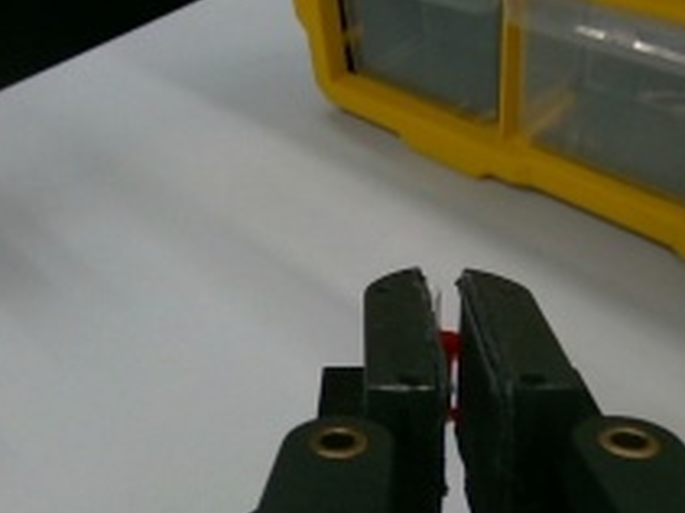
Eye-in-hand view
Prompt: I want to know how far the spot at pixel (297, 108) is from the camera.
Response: It's about 45.9 cm away.

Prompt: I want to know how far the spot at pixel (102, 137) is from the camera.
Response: It's about 46.5 cm away.

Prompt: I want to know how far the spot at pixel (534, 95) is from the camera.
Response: It's about 33.6 cm away.

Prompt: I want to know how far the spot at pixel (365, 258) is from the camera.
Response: It's about 34.3 cm away.

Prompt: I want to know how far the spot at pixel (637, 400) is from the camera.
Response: It's about 26.0 cm away.

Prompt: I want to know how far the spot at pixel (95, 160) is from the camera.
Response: It's about 44.6 cm away.

